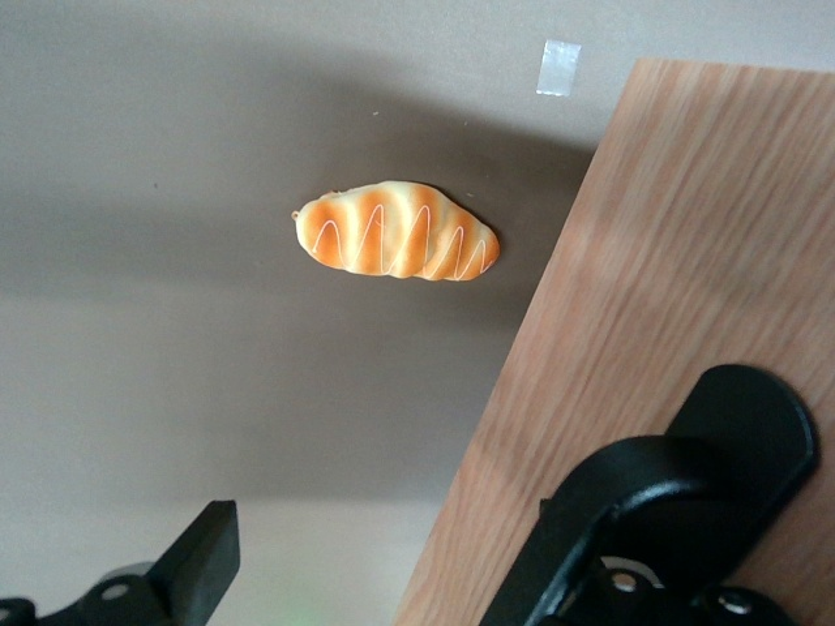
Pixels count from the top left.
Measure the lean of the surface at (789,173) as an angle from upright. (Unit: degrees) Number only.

6

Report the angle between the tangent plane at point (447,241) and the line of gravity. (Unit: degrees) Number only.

78

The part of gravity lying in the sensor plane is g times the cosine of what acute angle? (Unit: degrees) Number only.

58

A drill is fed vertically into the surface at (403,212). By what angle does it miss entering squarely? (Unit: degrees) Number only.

30

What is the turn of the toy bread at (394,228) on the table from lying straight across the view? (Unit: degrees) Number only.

14

